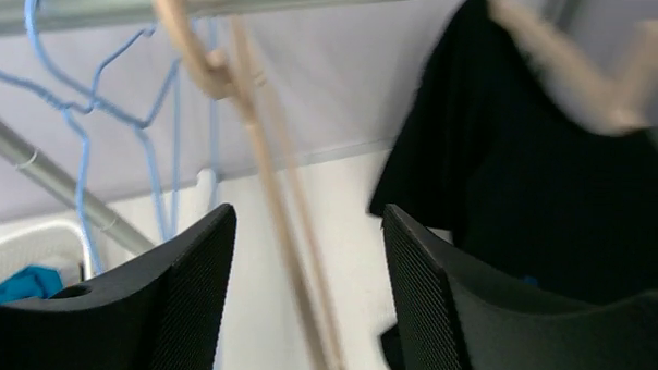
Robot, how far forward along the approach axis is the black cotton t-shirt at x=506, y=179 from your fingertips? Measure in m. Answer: 0.139 m along the approach axis.
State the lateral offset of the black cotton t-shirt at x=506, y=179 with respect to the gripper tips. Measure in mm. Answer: 178 mm right or so.
